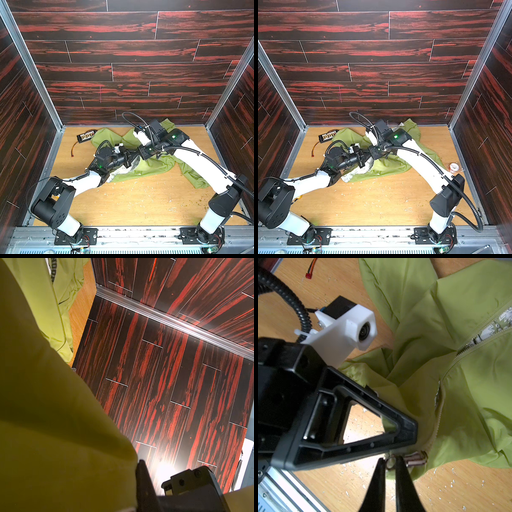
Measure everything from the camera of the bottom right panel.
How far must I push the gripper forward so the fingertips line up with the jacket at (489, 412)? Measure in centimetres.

Roughly 16.8 centimeters

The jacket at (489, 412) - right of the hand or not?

Yes

